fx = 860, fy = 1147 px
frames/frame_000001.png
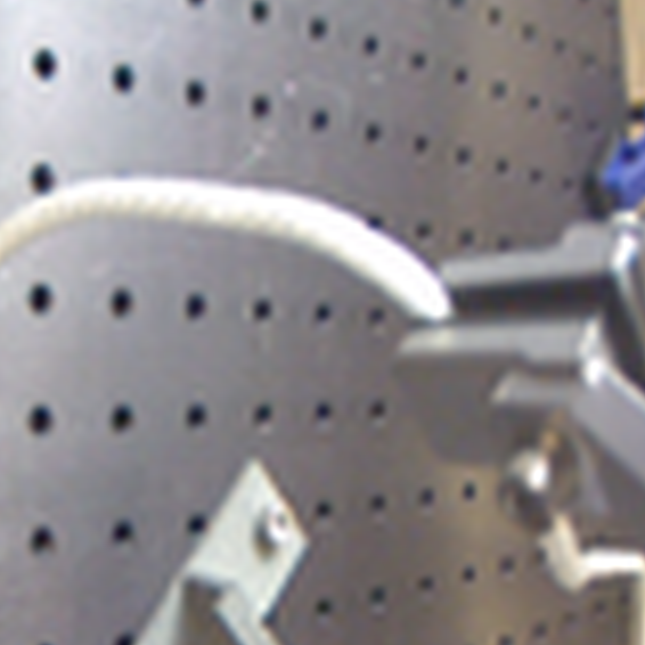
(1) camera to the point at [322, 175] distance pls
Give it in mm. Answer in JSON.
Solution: {"answer_mm": 291}
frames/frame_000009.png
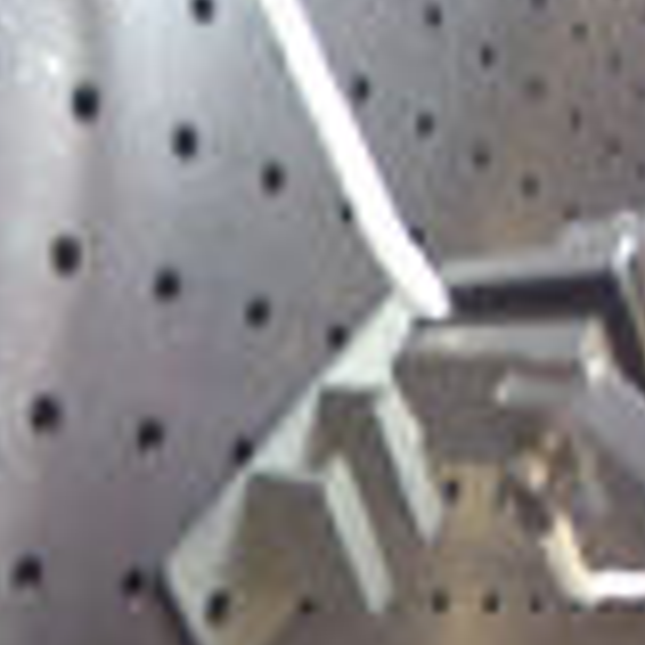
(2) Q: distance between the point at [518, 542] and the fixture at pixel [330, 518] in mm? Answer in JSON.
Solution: {"answer_mm": 110}
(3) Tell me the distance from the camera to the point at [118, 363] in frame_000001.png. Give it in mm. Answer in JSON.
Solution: {"answer_mm": 240}
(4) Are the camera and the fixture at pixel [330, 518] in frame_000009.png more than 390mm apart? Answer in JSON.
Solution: {"answer": false}
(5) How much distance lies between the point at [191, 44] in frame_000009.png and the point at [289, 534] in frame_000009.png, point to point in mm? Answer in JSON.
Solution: {"answer_mm": 88}
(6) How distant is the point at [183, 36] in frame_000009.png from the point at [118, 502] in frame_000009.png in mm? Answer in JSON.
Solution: {"answer_mm": 80}
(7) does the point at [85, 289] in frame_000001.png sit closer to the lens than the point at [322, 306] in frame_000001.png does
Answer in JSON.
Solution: {"answer": true}
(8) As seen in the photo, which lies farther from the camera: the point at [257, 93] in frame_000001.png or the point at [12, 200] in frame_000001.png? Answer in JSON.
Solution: {"answer": "point at [257, 93] in frame_000001.png"}
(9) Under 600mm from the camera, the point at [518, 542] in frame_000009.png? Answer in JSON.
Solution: {"answer": true}
